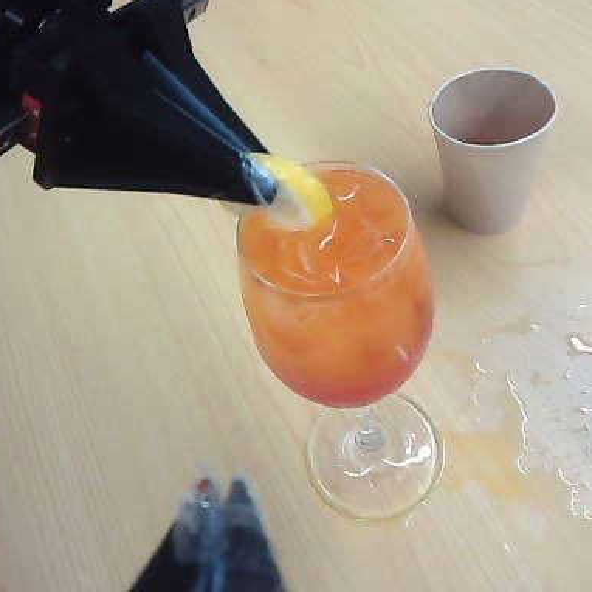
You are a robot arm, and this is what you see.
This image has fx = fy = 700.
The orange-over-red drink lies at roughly 238 millimeters from the camera.
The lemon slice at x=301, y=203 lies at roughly 258 millimeters from the camera.
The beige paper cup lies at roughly 475 millimeters from the camera.
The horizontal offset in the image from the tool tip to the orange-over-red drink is 22 millimeters right.
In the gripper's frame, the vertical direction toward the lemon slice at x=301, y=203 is down.
